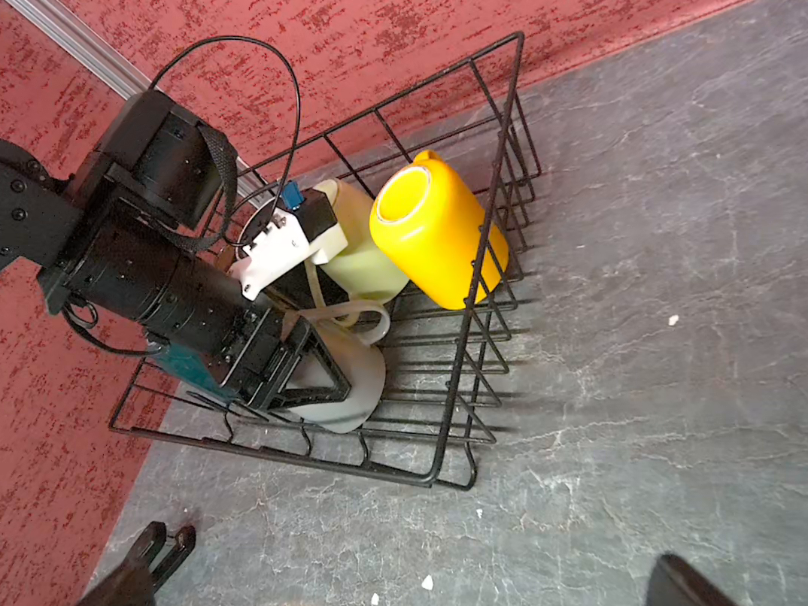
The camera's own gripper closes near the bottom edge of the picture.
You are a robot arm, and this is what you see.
Q: The glossy yellow mug: still ahead of the fingertips after they advance 60 cm in the direction they face?
[A] Yes
[B] No
A: [B] No
Q: side-to-side offset of the dish rack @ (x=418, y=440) from fingertips
A: Right: 2.0 cm
Q: How far ahead of your fingertips is the dish rack, counting only the way the gripper faces?
[A] 56.4 cm
[B] 241.4 cm
[C] 27.3 cm
[D] 116.7 cm
A: [C] 27.3 cm
